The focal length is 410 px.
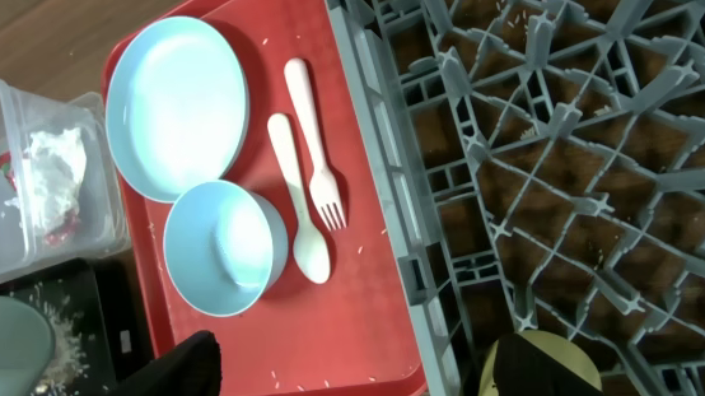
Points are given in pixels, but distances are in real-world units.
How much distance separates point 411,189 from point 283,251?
0.140 meters

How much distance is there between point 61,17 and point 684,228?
2.206 feet

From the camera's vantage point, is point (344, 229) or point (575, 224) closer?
point (575, 224)

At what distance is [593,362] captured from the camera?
0.279m

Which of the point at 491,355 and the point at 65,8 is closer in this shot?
the point at 491,355

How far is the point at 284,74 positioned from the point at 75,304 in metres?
0.380

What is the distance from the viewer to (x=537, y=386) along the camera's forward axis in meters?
0.073

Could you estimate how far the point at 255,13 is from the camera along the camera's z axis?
0.397m

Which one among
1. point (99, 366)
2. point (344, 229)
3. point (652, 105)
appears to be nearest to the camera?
point (652, 105)

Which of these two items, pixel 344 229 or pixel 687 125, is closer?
pixel 687 125

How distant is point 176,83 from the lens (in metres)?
0.432

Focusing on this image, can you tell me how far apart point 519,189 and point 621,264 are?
85 mm

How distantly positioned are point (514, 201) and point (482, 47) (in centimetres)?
11.4

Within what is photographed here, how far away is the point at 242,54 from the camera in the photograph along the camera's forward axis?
0.403 m

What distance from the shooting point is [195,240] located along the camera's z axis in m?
0.397

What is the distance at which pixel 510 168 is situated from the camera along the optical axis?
0.300 metres

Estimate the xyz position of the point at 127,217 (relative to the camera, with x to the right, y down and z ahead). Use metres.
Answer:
(-0.241, 0.021, 0.444)

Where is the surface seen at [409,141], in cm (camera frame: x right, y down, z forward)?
(4.3, -4.2, 31.2)

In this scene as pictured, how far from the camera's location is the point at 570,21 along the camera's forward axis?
0.287m

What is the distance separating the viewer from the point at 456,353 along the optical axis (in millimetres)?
275

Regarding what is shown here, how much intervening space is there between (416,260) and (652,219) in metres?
0.167

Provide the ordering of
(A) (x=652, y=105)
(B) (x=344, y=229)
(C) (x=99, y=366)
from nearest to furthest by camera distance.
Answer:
(A) (x=652, y=105) → (B) (x=344, y=229) → (C) (x=99, y=366)

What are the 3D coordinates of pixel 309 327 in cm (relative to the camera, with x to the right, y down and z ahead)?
(-3.9, 11.8, 37.6)
